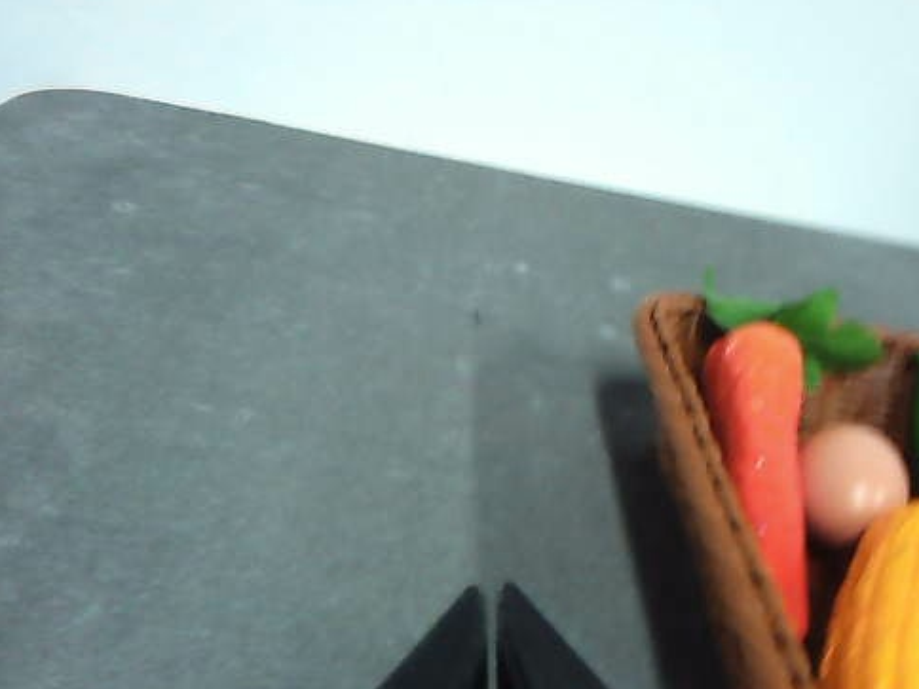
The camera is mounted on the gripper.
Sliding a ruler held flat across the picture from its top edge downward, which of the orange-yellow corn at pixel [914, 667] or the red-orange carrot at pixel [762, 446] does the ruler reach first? the red-orange carrot
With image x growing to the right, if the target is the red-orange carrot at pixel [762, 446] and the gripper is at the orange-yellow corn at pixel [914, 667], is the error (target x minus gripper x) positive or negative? negative
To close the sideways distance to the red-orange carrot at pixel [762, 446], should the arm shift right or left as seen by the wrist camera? right
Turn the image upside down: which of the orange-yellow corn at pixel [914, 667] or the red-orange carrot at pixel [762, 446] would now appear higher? the orange-yellow corn
